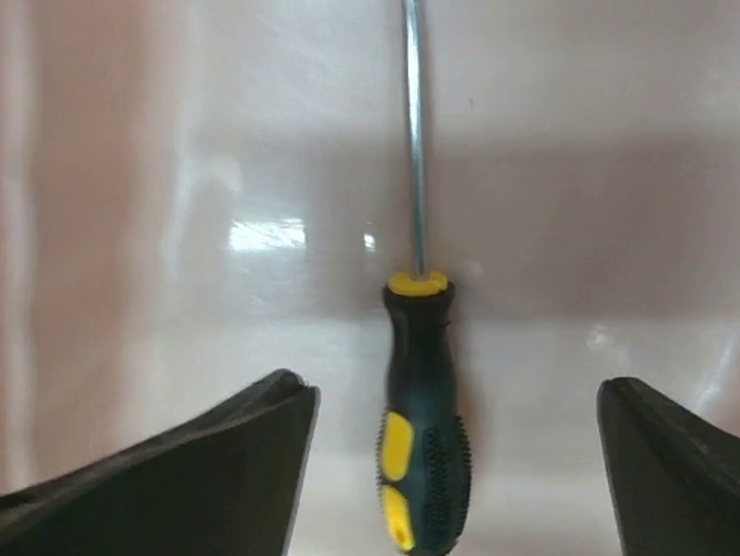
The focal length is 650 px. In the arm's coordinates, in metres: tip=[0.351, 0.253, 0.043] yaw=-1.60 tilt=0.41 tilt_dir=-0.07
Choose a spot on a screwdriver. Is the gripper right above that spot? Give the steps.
Screwdriver: at (425, 444)
Spot straight below the gripper: (452, 347)
Gap right in the image: about -0.006 m
Gap up in the image: about -0.021 m
Image right, in the arm's axes = (cos(yaw), sin(yaw)) = (cos(-1.60), sin(-1.60)) = (-0.029, -1.000)
Image up, in the arm's axes = (-sin(yaw), cos(yaw)) = (1.000, -0.029)
Move = gap right * image right + gap up * image up = -0.006 * (-0.029, -1.000) + (-0.021) * (1.000, -0.029) = (-0.021, 0.007) m
New position = tip + move = (0.351, 0.253) + (-0.021, 0.007) = (0.330, 0.260) m
Length of the move = sqrt((-0.021)^2 + 0.007^2) = 0.022 m
Lined up (within 0.02 m)? 0.022 >= 0.02, so no
